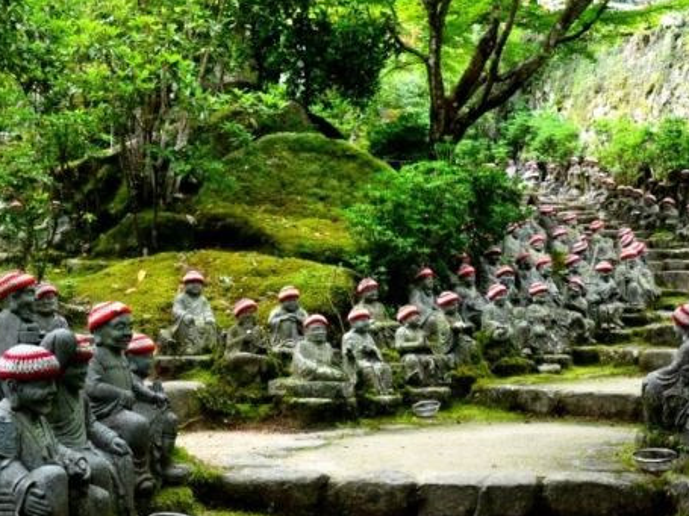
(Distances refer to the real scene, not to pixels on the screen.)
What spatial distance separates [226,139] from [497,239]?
18.4 ft

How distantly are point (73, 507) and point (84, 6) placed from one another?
10.1 metres

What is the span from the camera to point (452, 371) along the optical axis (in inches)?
510

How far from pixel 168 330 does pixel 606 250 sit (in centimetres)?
1058

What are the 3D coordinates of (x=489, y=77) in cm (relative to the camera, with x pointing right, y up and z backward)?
(302, 376, -1865)

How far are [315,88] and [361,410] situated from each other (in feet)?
30.2

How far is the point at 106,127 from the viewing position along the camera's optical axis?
13219 mm

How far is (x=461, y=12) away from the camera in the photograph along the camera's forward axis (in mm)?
19564

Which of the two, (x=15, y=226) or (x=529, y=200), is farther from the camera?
(x=529, y=200)

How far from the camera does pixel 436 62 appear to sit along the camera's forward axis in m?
18.5

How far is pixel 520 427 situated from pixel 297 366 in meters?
2.81

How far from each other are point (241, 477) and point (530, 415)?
5.22 meters

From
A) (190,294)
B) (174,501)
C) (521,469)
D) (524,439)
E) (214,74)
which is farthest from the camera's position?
(214,74)

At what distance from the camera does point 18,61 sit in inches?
334

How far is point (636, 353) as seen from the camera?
1393cm

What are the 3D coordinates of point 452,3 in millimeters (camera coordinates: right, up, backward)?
(2332, 5544, -19460)

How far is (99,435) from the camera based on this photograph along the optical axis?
5.87 m

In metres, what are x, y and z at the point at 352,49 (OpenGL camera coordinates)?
(0.15, 4.27, -18.17)

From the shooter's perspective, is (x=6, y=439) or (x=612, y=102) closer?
(x=6, y=439)

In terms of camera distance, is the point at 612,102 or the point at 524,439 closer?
the point at 524,439

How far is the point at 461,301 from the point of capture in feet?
48.5

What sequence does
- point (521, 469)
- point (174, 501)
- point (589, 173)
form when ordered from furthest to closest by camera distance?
1. point (589, 173)
2. point (521, 469)
3. point (174, 501)

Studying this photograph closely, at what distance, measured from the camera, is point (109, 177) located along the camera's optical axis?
1650cm
